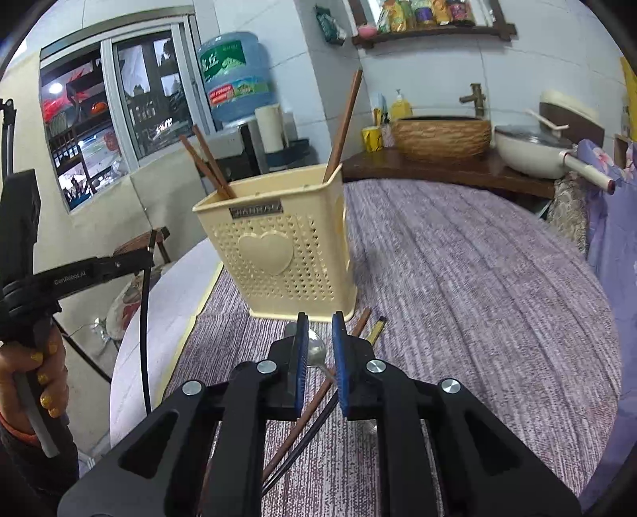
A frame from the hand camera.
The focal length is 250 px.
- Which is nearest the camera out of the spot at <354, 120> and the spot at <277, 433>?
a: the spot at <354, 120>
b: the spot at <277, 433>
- b
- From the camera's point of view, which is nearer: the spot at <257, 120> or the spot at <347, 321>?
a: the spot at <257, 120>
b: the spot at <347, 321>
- b
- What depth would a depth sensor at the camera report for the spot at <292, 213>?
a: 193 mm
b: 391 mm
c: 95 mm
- a
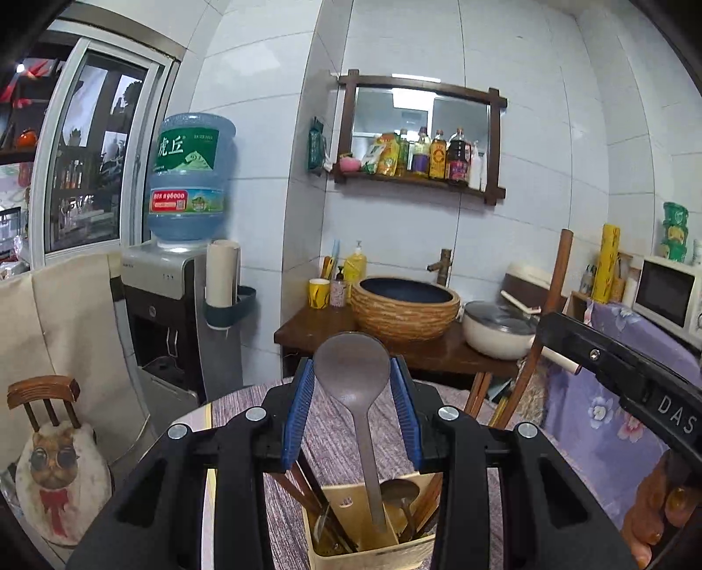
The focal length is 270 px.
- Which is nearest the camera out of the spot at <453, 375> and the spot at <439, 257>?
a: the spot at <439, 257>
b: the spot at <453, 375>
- b
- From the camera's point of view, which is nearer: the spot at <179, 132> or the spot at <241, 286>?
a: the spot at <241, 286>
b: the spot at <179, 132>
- b
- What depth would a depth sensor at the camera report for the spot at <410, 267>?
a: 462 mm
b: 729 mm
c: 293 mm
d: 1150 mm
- d
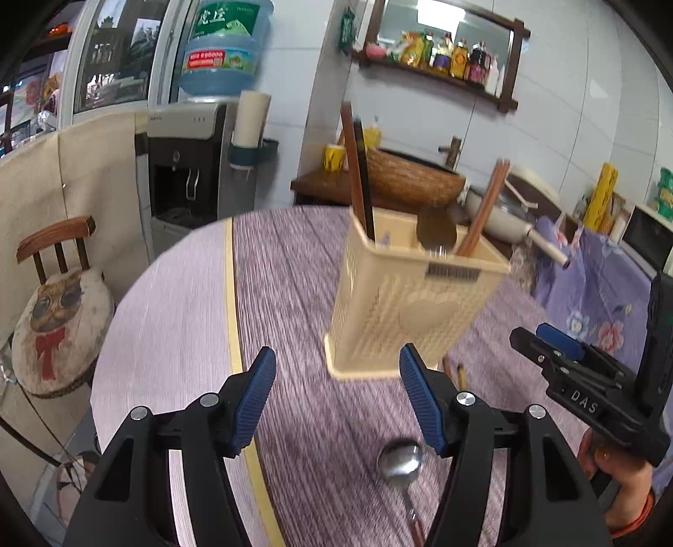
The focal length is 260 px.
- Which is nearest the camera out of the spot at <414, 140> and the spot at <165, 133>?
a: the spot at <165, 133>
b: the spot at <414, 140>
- a
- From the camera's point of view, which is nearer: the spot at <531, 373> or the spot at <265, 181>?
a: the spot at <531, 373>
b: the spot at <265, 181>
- a
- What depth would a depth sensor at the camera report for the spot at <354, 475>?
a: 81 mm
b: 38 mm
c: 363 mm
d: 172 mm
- d
